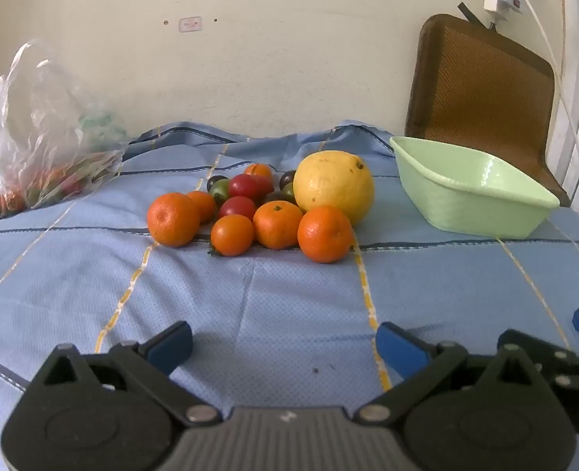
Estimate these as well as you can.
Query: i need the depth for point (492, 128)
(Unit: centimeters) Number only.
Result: 41.4
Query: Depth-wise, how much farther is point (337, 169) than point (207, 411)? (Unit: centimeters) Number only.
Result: 15.0
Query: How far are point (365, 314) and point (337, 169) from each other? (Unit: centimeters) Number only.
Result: 10.6
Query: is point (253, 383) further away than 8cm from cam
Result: yes
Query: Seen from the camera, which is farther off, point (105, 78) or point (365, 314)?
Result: point (105, 78)
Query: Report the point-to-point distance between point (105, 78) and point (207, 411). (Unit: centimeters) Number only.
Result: 50.2
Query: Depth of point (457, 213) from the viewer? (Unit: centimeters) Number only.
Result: 22.2
